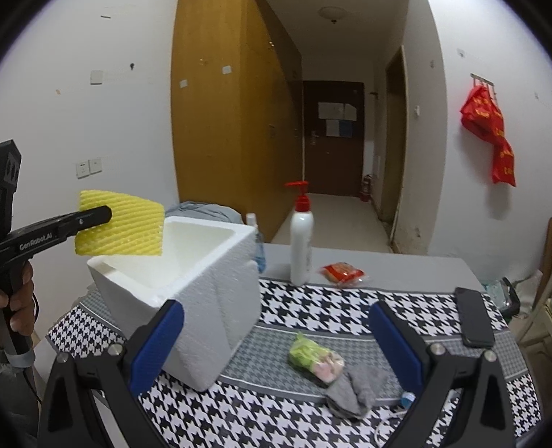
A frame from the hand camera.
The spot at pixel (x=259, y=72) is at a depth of 151 centimeters.
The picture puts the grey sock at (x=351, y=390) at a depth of 19 centimeters.
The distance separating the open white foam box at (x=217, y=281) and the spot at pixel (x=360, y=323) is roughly 25 centimeters.
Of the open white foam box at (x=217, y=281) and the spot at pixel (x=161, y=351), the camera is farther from the open white foam box at (x=217, y=281).
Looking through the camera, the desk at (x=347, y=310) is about 36 centimeters away.
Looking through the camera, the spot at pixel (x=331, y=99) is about 329 centimeters away.
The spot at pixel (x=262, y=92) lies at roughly 165 centimeters from the camera.
